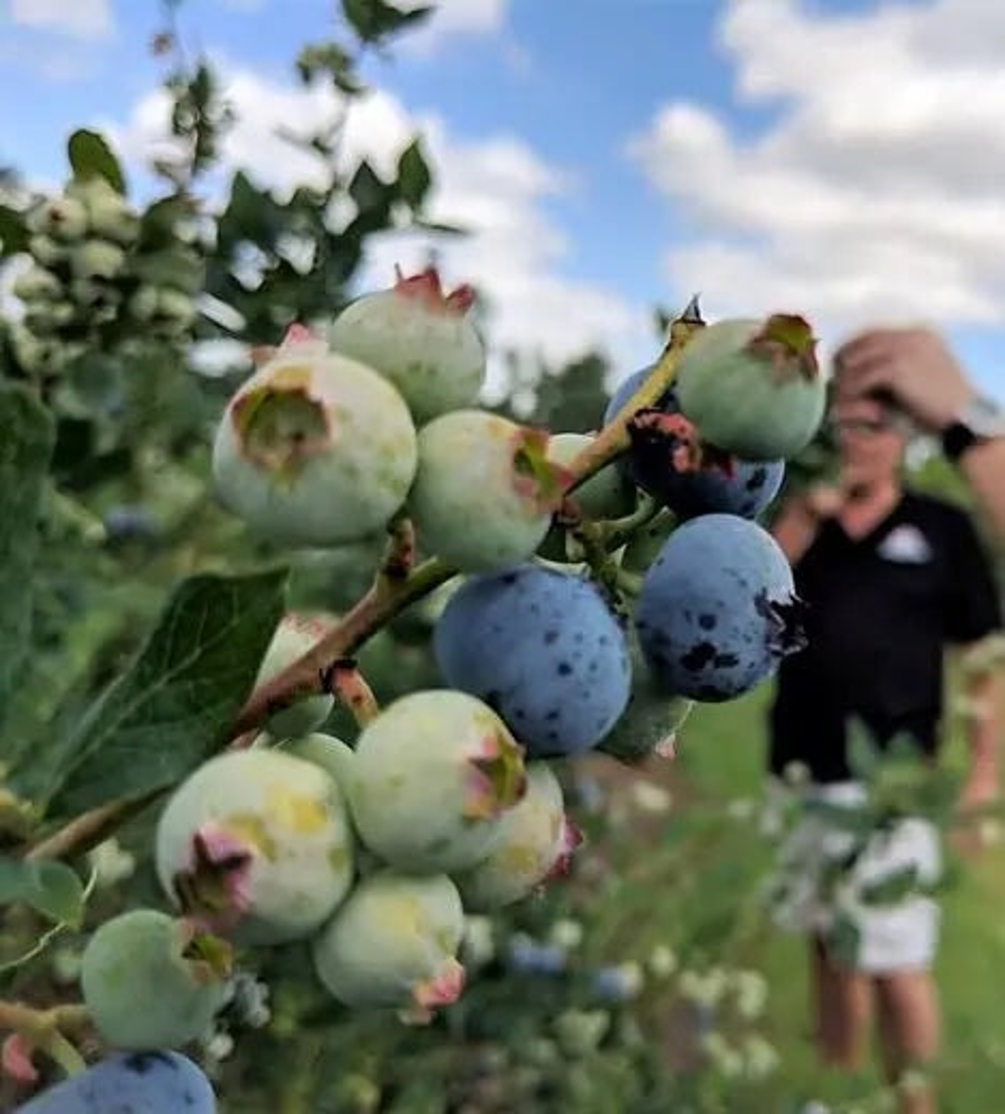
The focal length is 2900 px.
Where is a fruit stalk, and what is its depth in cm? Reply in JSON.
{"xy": [382, 598], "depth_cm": 21.3}
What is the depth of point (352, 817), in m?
0.21
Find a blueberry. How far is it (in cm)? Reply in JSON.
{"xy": [538, 656], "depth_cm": 21.1}
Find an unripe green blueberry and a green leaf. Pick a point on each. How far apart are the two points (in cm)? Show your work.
Unripe green blueberry: pixel (313, 448), depth ~ 20.4 cm
Green leaf: pixel (172, 693), depth ~ 21.1 cm
Offset across the image ~ 2.1 cm
Depth offset = 21.1 - 20.4 = 0.7 cm
Distance = sqrt(offset across the image**2 + depth offset**2) = sqrt(2.1**2 + 0.7**2) = 2.2 cm
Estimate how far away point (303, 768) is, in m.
0.20
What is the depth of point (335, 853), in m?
0.20
